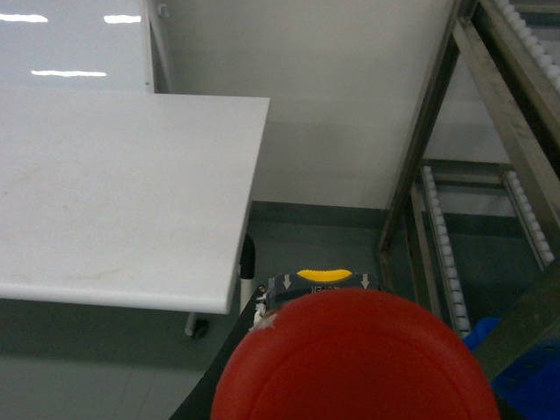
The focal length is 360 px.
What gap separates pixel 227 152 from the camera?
0.613 m

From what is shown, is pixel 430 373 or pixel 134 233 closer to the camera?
pixel 430 373

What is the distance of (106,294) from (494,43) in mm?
800

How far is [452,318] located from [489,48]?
0.632 meters

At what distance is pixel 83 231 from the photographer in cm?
47.4

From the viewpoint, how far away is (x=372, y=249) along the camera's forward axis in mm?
1408

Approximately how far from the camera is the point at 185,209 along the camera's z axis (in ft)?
1.670

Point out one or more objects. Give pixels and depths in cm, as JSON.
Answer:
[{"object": "white counter", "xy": [112, 182], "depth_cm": 55.1}, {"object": "roller rack", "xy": [519, 130], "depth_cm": 53.8}, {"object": "red button", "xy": [356, 359], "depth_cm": 6.1}]

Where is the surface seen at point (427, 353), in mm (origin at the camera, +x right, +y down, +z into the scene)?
(33, 33, 79)

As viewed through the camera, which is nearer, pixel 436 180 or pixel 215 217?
pixel 215 217

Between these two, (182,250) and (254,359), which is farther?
(182,250)

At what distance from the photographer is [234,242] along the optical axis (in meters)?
0.463

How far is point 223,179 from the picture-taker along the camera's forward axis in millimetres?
559

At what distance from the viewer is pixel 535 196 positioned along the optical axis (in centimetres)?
45.7

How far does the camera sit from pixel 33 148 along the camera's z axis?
61.5 centimetres

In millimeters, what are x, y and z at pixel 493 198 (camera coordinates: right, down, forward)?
(783, -42, 1294)

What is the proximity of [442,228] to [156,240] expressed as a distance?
2.908ft

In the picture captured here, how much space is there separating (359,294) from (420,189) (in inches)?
47.15
